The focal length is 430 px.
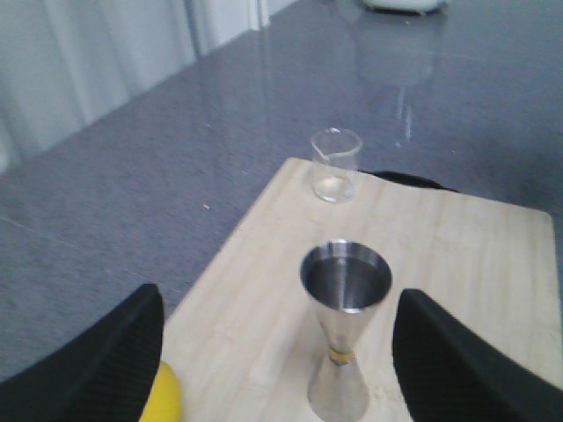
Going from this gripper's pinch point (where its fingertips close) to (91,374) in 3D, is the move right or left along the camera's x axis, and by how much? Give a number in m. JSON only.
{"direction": "left", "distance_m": 0.031}

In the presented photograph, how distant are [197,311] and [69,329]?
110 millimetres

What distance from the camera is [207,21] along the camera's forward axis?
2.765 feet

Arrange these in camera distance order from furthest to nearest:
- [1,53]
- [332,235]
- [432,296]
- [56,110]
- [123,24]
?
[123,24], [56,110], [1,53], [332,235], [432,296]

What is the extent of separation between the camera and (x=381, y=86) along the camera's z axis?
72.5cm

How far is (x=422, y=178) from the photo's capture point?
50.2 centimetres

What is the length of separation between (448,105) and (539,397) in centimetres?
65.4

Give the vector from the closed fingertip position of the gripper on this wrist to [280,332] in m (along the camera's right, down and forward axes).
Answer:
(-0.001, 0.073, 0.215)

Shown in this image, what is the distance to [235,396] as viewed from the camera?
29.4 cm

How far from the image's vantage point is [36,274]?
408mm

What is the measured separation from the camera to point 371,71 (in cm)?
77.5

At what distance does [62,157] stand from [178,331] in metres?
0.349

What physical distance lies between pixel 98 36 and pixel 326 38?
0.472 meters

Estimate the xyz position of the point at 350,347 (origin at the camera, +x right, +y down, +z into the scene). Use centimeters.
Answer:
(3.9, 8.7, 24.6)

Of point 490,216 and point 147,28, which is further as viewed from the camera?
point 147,28

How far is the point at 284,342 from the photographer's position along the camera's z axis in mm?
324

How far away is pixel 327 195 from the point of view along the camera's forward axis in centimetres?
46.2

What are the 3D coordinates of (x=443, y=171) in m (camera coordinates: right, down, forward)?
(0.196, -0.026, 0.528)

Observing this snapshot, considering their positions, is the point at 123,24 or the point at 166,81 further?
the point at 166,81

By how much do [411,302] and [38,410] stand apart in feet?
0.256

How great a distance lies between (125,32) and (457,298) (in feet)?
2.001

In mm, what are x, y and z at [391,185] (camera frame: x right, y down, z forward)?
(121, -9, 477)

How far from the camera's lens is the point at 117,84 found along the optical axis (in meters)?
0.685

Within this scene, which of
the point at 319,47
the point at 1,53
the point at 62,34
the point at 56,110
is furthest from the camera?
the point at 319,47

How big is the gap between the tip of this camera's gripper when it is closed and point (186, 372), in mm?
223

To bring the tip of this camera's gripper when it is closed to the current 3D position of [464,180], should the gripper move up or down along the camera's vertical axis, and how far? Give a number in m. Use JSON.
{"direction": "up", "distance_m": 0.048}

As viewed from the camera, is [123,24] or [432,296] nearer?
[432,296]
